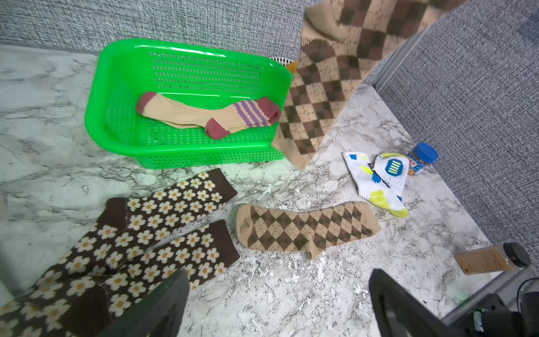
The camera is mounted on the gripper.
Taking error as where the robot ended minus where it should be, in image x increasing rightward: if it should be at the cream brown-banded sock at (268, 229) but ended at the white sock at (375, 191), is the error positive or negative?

Positive

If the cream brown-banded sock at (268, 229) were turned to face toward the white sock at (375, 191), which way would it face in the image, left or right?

Right

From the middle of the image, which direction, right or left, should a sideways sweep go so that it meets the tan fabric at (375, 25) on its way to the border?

Right

